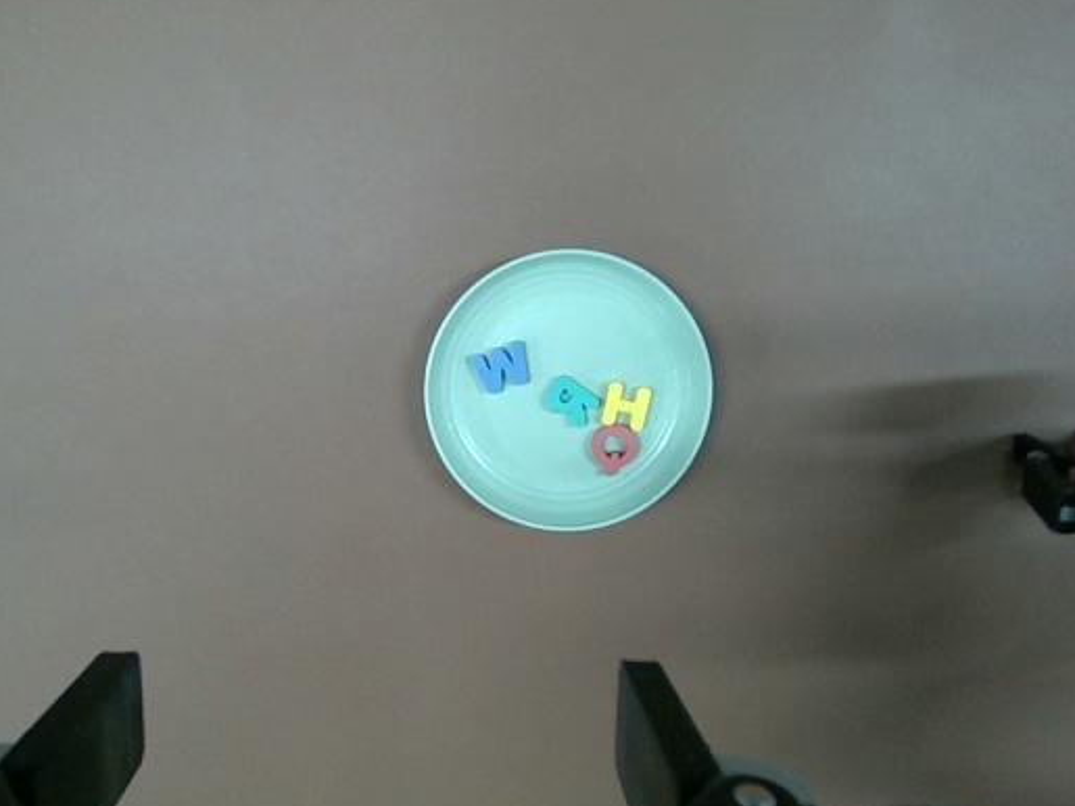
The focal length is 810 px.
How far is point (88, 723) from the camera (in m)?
0.13
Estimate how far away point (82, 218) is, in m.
0.60
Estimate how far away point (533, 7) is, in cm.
55.1
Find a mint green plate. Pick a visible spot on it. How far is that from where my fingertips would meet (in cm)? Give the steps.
Where the fingertips would meet: at (381, 701), depth ≈ 16.4 cm
Mint green plate: at (595, 318), depth ≈ 57.7 cm
Forward = object depth − fingertip depth = 57.7 − 16.4 = 41.3 cm
Right of the fingertips ≈ 12.7 cm
Down from the fingertips ≈ -11.7 cm
Straight-line distance = √(forward² + right² + down²) = √(41.3² + 12.7² + (-11.7)²) = 44.8 cm
